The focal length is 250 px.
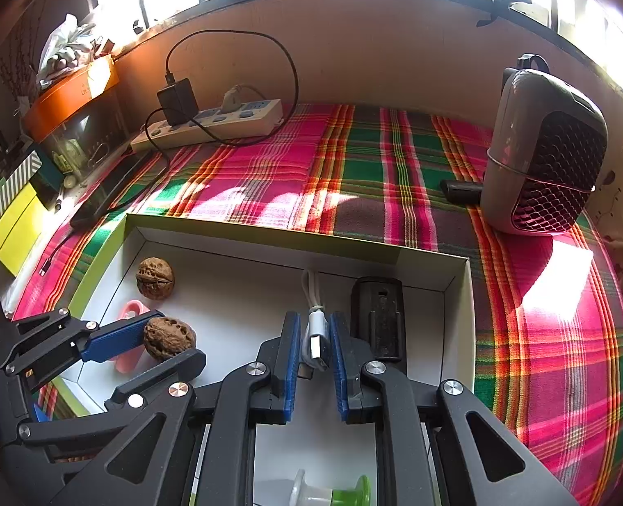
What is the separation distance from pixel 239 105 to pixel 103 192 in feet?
0.734

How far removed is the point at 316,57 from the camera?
289 mm

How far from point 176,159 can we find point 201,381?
28.4 cm

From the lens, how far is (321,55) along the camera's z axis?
28.5 centimetres

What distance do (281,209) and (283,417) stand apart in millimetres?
156

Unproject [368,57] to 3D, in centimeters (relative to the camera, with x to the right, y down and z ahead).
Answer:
(8.0, -27.8, 27.2)

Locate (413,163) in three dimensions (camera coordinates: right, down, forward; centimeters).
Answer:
(10.2, -9.0, 22.7)

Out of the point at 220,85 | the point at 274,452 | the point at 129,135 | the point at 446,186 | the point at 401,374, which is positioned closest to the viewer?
the point at 401,374

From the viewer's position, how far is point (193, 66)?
31.8 cm

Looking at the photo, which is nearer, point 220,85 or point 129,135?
point 220,85

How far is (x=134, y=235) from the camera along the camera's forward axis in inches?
6.86

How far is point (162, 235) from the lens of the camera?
17.3cm

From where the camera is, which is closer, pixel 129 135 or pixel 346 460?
pixel 346 460

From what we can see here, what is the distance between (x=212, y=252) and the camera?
0.556 ft

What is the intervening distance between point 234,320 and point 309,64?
0.362 m

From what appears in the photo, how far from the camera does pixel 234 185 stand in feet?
0.728

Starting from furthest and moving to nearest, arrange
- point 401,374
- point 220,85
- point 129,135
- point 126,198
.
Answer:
point 129,135
point 220,85
point 126,198
point 401,374

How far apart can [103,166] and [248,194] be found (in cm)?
40.8

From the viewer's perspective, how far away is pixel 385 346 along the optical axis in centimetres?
10.3

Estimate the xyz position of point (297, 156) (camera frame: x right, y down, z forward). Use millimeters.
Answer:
(-15, -98, 245)

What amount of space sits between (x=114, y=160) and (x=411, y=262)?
0.529m

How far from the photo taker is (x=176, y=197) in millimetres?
223

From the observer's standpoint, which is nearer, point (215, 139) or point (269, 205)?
point (269, 205)
